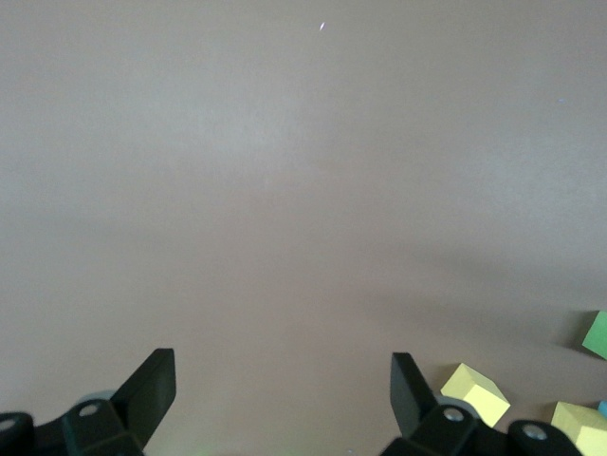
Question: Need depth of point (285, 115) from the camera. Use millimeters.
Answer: 560 mm

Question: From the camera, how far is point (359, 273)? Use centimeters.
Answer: 58.3 cm

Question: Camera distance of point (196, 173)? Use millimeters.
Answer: 587 mm

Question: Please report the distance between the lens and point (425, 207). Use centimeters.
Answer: 55.8 cm

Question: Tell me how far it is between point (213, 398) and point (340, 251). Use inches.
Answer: 13.6 in

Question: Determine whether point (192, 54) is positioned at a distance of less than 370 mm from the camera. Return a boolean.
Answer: false

